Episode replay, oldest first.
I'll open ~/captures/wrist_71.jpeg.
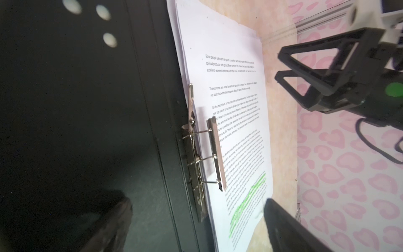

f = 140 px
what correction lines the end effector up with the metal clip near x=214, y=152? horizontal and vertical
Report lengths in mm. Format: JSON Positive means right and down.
{"right_mm": 18, "down_mm": -7}

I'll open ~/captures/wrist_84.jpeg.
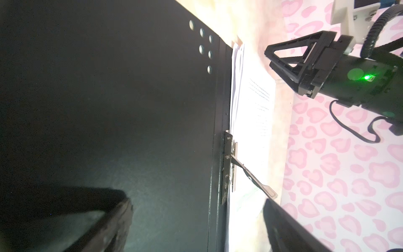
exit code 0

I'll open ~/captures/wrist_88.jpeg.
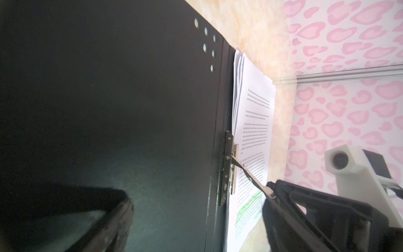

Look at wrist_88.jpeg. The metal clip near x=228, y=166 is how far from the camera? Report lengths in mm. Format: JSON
{"value_mm": 191}

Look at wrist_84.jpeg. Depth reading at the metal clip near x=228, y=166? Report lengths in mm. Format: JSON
{"value_mm": 193}

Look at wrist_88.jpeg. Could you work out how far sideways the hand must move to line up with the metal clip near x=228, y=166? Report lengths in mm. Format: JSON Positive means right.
{"right_mm": 46}

